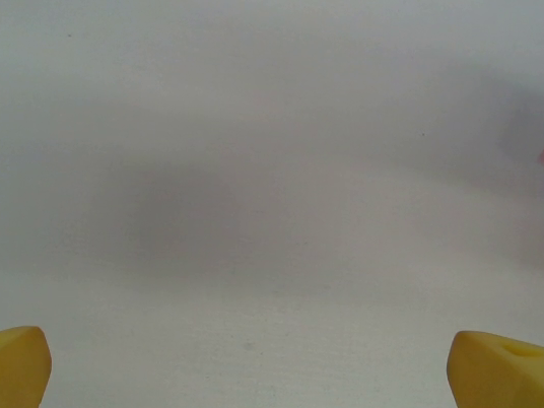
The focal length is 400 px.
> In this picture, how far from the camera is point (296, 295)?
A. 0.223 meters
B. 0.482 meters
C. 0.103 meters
A.
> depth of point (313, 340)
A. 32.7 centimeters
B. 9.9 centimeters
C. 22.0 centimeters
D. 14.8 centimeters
C.
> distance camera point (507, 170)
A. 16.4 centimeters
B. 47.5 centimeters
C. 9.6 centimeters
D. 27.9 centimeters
D.
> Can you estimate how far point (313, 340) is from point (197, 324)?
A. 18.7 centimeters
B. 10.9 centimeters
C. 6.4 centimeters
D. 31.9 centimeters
C.
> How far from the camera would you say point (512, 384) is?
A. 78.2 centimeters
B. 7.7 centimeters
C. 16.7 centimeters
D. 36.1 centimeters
B.
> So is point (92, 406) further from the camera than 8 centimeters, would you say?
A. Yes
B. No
A.
